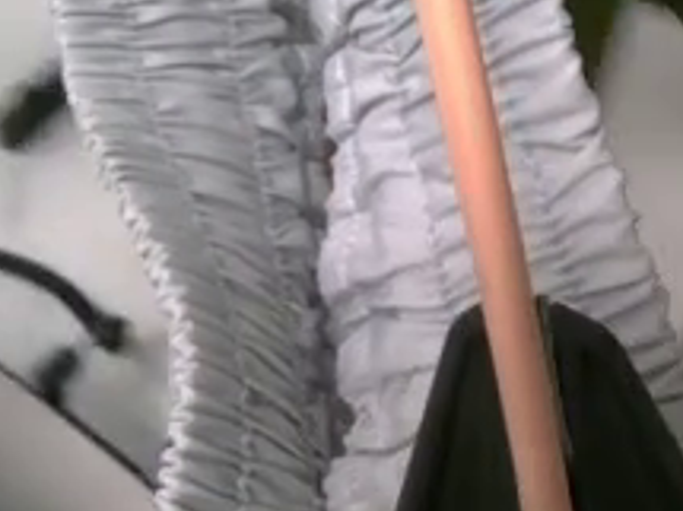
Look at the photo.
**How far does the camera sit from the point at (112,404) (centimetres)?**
107.1

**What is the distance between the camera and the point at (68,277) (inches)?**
44.1

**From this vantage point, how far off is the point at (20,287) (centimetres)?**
111.3

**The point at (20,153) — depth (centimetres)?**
116.6

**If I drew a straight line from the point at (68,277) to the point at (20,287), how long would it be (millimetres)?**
49

